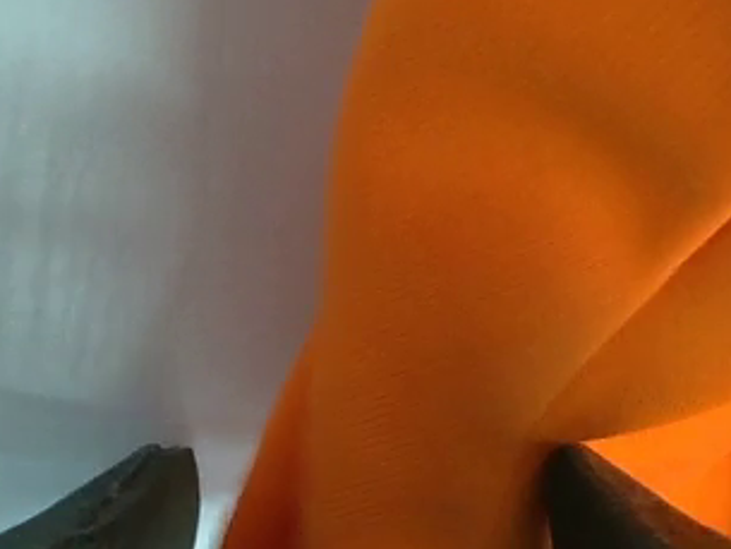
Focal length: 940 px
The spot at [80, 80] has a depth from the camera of 5 inches.
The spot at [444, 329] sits 4 inches from the camera.
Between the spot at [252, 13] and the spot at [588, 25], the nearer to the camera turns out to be the spot at [588, 25].
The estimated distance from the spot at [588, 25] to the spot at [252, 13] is 2 inches.
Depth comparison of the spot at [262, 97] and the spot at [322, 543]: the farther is the spot at [262, 97].
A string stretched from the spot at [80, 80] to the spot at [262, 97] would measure 1 inch.
